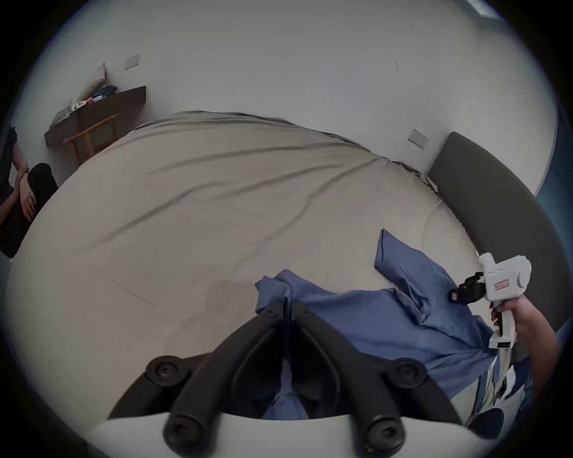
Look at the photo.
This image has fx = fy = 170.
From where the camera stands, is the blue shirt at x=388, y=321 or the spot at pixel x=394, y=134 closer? The blue shirt at x=388, y=321
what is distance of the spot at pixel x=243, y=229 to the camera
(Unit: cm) Approximately 28.6 cm
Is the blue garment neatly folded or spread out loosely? The blue garment is spread out loosely and rumpled.
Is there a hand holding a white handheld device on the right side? Yes, a hand on the right is holding a white handheld device.
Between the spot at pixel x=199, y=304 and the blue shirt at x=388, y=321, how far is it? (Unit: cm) Approximately 27.1 cm
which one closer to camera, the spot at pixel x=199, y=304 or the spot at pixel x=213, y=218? The spot at pixel x=199, y=304
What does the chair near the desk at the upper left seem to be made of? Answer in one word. Wood
